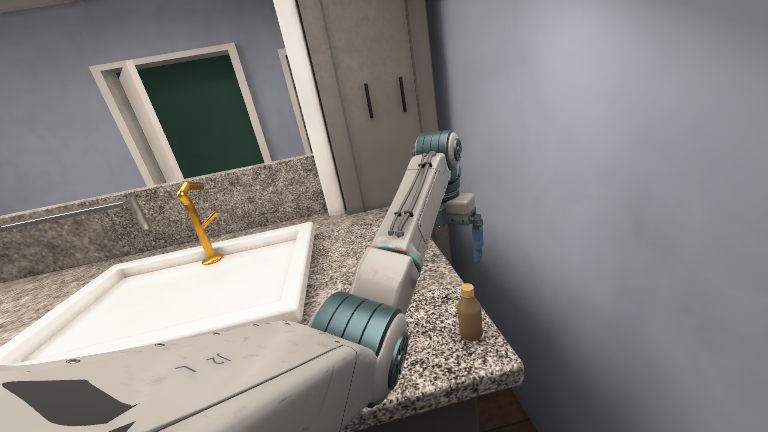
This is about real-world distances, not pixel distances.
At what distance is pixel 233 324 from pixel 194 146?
390.8cm

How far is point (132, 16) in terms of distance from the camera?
9.217 feet

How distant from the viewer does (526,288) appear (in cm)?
110.8

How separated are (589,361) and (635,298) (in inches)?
12.10

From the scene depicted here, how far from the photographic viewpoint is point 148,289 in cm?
113.4

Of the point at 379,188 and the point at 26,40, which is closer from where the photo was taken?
the point at 379,188

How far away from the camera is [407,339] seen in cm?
32.7

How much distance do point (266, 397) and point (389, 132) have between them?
4.568ft

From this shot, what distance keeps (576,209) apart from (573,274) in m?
0.195

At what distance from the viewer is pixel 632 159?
588 mm

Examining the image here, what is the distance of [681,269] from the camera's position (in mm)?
542

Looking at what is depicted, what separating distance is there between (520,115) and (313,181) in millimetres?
1041

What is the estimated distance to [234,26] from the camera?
2.959m

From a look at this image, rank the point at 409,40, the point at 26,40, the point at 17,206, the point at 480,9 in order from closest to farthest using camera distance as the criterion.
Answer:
1. the point at 480,9
2. the point at 409,40
3. the point at 26,40
4. the point at 17,206

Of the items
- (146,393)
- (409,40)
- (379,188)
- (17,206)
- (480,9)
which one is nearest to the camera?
(146,393)

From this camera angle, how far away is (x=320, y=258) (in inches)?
45.56

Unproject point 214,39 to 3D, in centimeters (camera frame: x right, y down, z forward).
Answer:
(-169.1, -176.1, 297.0)

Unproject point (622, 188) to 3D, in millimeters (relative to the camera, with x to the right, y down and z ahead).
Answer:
(500, -58, 624)

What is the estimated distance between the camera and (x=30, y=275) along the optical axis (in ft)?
4.970

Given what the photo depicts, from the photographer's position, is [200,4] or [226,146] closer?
[200,4]

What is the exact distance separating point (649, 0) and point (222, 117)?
424.8 cm

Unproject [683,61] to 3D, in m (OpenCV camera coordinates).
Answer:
(0.472, -0.243, 0.469)

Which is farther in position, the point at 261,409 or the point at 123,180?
the point at 123,180
